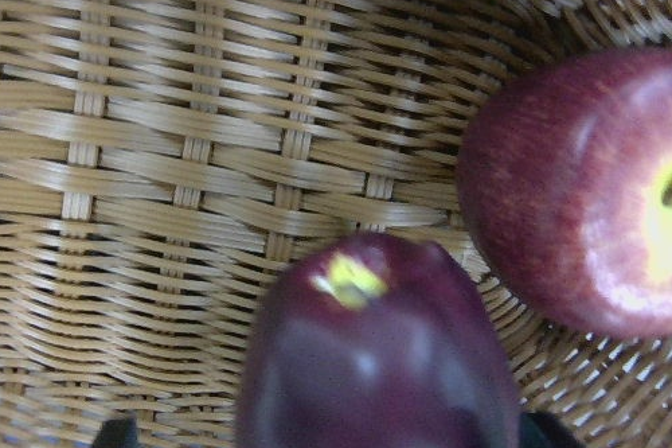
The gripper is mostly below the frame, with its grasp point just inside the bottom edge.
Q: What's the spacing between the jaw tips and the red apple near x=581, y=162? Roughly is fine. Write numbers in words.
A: Four inches.
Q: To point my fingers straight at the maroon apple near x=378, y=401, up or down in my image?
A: Up.
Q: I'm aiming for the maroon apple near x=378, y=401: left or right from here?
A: Right.
